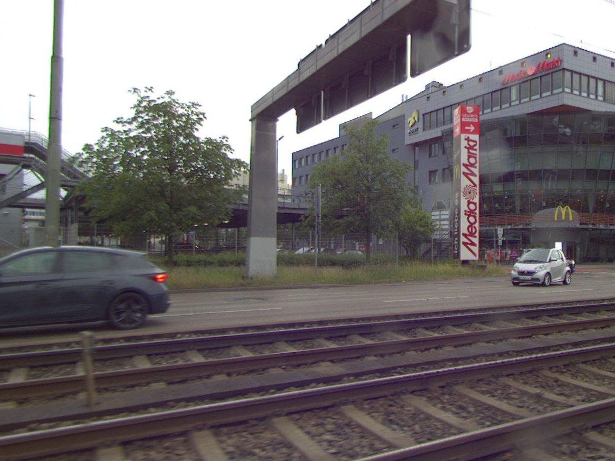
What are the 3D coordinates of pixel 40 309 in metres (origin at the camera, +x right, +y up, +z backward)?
(-4.26, -1.22, -8.37)

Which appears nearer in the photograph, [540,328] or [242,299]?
[540,328]

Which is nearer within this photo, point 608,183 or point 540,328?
point 540,328

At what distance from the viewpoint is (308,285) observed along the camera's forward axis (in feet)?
60.3

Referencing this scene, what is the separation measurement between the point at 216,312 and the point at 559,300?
786 cm

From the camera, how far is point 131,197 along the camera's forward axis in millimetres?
19488

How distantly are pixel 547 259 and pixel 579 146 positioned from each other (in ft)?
123

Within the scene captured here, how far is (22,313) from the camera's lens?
8164mm

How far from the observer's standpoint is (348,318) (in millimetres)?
8820

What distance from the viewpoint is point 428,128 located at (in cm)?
6397

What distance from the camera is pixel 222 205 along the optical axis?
20.8 metres

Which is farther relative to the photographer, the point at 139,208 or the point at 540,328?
the point at 139,208

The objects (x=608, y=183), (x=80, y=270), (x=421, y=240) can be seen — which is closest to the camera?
(x=80, y=270)

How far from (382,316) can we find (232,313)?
324 cm

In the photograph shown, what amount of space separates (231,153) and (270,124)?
2849mm

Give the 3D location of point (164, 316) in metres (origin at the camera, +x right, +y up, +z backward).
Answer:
(-2.56, -1.51, -9.23)

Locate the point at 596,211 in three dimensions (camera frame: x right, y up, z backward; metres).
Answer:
(29.07, 1.85, -47.41)

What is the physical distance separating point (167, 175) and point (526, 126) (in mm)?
43351

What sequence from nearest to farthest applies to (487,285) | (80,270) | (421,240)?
(80,270) → (487,285) → (421,240)

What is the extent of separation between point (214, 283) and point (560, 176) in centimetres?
4539

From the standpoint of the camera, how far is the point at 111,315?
9.97 meters

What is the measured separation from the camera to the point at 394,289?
51.4 feet

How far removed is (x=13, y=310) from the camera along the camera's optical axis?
8212 millimetres
